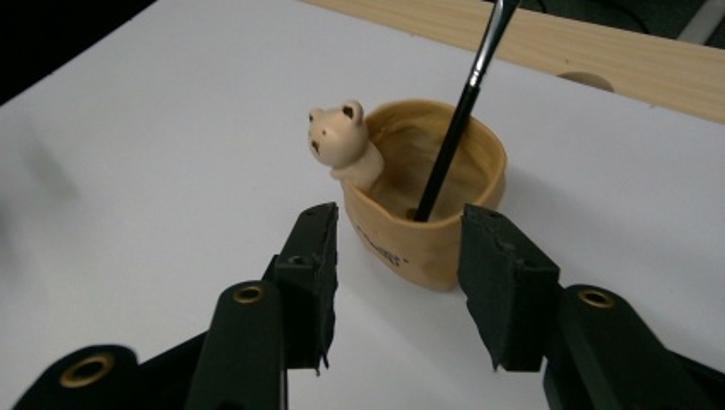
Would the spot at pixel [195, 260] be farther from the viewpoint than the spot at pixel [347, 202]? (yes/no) Yes.
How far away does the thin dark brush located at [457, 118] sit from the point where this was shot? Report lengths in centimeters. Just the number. 16.9
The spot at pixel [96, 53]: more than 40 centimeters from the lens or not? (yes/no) Yes.
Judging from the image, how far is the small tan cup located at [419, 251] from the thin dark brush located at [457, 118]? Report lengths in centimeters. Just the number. 6.3
